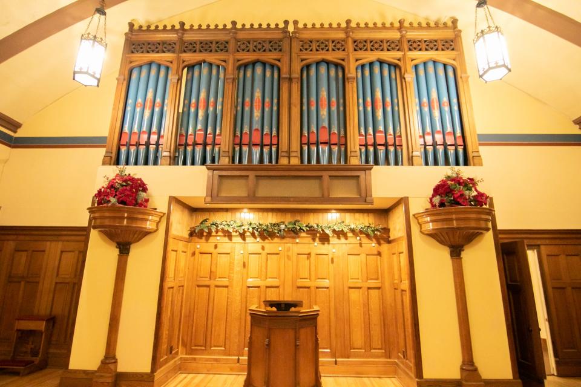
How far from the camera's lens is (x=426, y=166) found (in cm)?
461

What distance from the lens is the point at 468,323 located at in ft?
13.3

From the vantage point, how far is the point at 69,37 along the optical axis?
17.2 feet

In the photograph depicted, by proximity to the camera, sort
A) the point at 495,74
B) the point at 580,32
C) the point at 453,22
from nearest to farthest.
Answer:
the point at 495,74, the point at 580,32, the point at 453,22

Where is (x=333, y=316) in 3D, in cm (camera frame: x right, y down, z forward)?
(71, 205, 506)

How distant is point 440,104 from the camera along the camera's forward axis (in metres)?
4.96

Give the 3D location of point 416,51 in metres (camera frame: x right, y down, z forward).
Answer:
(2.16, -2.44, 5.23)

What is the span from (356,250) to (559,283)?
363 centimetres

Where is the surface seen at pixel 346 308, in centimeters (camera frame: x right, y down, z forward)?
(94, 193, 508)

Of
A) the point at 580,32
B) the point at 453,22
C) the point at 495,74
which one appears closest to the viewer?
the point at 495,74

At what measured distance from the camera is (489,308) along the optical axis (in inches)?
163

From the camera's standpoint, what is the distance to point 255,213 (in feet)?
17.9

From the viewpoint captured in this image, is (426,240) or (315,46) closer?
(426,240)

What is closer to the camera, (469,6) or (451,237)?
(451,237)

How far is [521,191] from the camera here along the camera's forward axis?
18.7 ft

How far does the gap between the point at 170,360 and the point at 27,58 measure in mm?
5544

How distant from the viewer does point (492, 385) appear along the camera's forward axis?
392cm

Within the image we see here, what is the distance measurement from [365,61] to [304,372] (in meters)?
4.82

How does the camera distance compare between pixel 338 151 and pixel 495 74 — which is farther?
pixel 338 151

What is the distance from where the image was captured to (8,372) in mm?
4855

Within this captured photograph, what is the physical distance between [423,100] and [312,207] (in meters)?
2.54

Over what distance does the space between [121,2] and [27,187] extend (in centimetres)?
398

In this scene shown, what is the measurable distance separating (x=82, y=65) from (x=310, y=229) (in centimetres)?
408
